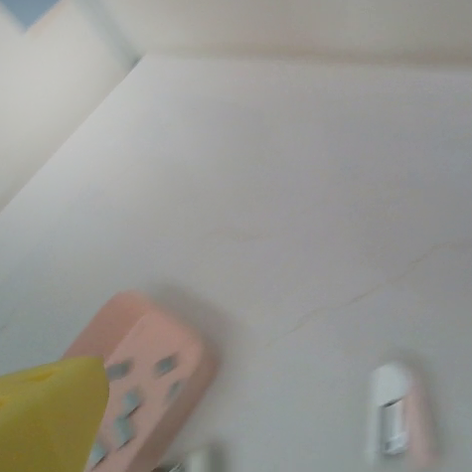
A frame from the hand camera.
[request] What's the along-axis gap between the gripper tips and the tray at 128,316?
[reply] Around 26.2 centimeters to go.
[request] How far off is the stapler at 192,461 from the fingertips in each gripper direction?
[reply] Estimate: 8.5 centimeters to the left, 23.1 centimeters down and 12.8 centimeters forward.
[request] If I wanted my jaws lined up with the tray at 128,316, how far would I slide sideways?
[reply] Roughly 18.1 centimeters to the left.
